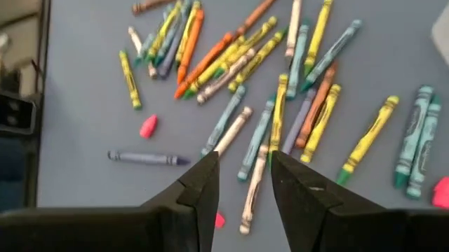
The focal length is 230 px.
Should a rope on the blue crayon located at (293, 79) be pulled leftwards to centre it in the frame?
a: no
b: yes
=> b: yes
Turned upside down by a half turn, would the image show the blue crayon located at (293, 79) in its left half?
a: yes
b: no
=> a: yes
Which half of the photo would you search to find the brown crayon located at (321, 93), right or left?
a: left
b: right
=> b: right
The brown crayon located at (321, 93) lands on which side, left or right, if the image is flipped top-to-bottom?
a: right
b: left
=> a: right
